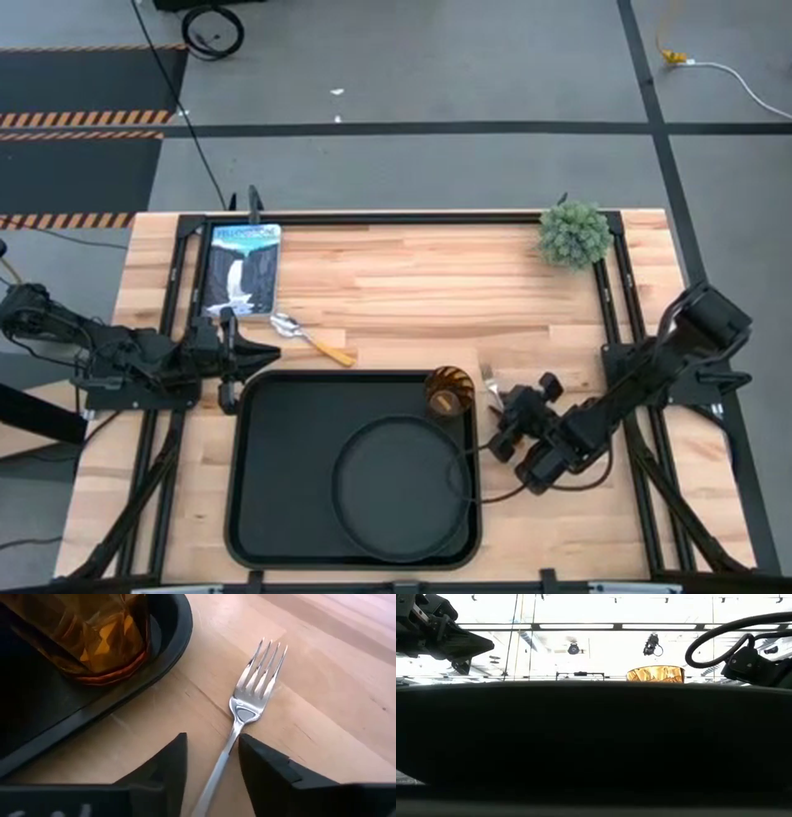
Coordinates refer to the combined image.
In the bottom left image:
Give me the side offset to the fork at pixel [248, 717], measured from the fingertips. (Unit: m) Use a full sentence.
The sideways correction needed to align the end effector with the fork at pixel [248, 717] is 0.021 meters to the right.
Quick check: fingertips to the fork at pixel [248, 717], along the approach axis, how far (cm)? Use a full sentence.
Moving straight along its axis, the tool tip reaches the level of the fork at pixel [248, 717] after 1.5 centimeters.
